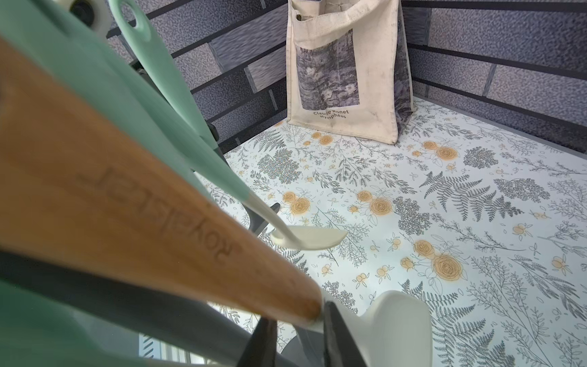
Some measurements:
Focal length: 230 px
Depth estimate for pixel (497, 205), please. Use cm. Depth: 39.7 centimeters.
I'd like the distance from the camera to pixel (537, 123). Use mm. That's 476 millimeters.
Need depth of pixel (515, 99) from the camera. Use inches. 19.3 inches or so.
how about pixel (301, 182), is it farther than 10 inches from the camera Yes
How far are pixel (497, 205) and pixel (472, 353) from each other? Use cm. Roughly 23.8 centimeters in a straight line.
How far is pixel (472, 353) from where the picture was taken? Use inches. Maybe 11.3 inches.
